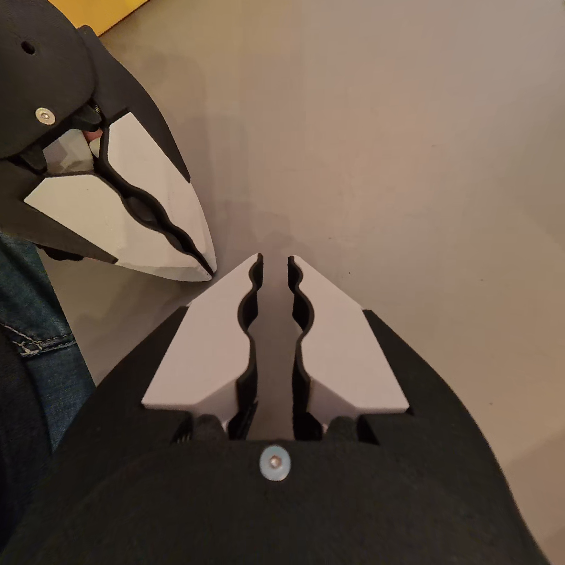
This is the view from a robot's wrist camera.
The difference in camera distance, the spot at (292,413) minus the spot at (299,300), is 5.3 cm.
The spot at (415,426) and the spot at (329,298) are 5.0 cm apart.
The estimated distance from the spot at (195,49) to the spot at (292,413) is 28.2 cm.
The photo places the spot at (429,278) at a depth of 16.2 cm.
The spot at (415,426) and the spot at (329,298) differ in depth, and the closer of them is the spot at (415,426).
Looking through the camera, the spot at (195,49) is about 20.9 cm away.
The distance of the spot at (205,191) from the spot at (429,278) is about 16.0 cm.
